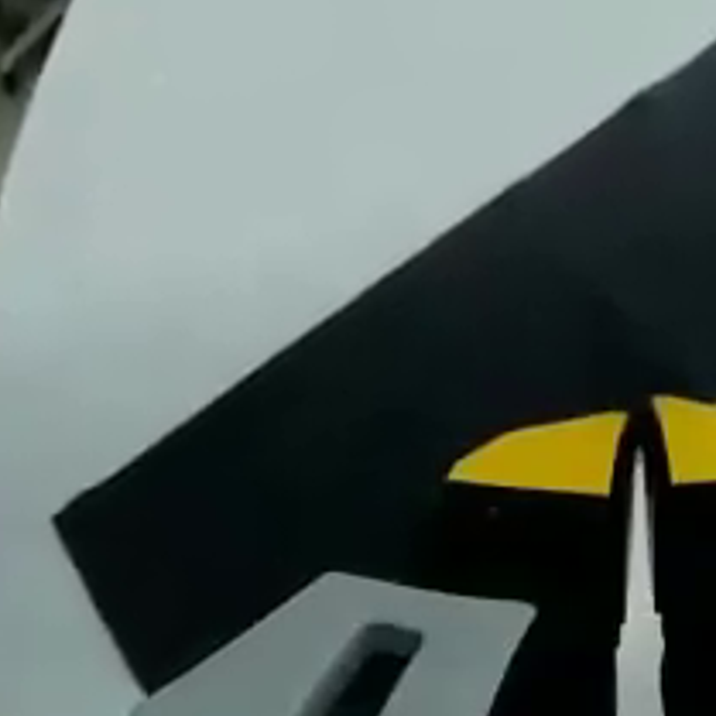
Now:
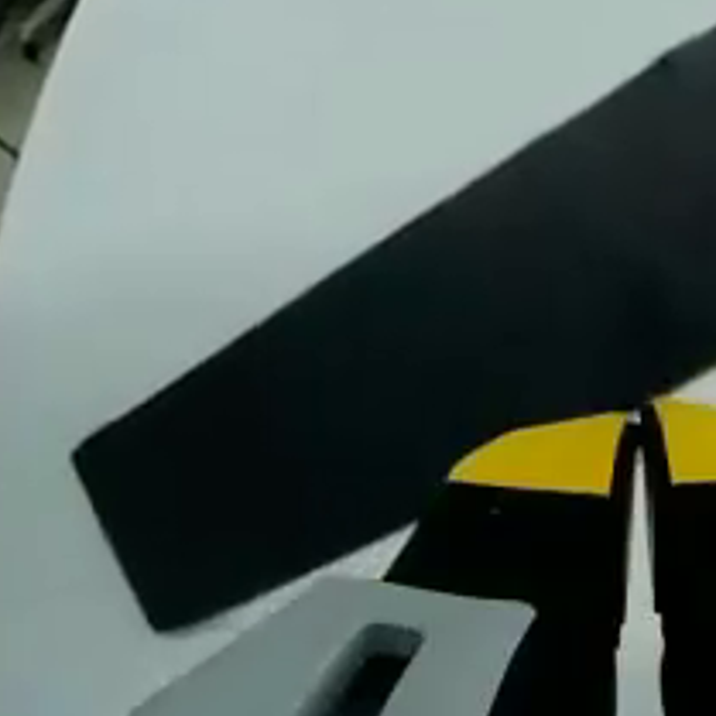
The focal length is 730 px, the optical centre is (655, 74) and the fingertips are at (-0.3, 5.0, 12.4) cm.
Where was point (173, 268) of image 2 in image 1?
[156, 309]
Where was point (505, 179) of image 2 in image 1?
[482, 228]
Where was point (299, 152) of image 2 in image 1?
[277, 200]
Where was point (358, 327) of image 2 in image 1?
[340, 382]
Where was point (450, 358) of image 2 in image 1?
[431, 409]
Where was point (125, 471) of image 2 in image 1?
[111, 532]
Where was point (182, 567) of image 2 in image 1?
[173, 621]
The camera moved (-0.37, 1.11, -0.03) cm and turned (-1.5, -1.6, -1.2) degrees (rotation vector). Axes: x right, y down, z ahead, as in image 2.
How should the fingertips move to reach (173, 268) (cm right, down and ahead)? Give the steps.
Match in image 1: (156, 309)
Lens distortion: too large to triangulate
Depth by eye ≈ 25.5 cm
Right of the camera ≈ -20.7 cm
Down from the camera ≈ 8.4 cm
From the fingertips = (right, down, depth) − fingertips = (-20.7, 8.4, 25.5) − (-0.3, 5.0, 12.4) = (-20.4, 3.4, 13.1) cm
Between the fingers? no
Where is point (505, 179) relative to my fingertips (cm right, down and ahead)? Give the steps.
Match in image 1: (482, 228)
Lens distortion: too large to triangulate
Depth by eye ≈ 30.1 cm
Right of the camera ≈ -6.3 cm
Down from the camera ≈ 4.5 cm
From the fingertips = (right, down, depth) − fingertips = (-6.3, 4.5, 30.1) − (-0.3, 5.0, 12.4) = (-6.0, -0.5, 17.7) cm
Between the fingers? no
